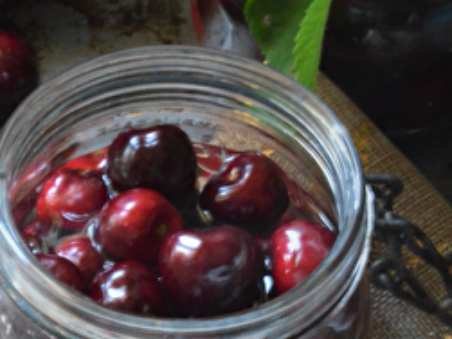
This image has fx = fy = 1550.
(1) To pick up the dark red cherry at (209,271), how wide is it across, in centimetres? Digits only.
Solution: 2.4
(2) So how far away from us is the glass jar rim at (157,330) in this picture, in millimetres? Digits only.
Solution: 343
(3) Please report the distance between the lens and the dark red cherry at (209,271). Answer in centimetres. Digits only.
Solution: 36.5
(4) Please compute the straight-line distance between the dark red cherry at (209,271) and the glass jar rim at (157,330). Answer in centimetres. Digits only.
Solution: 2.8
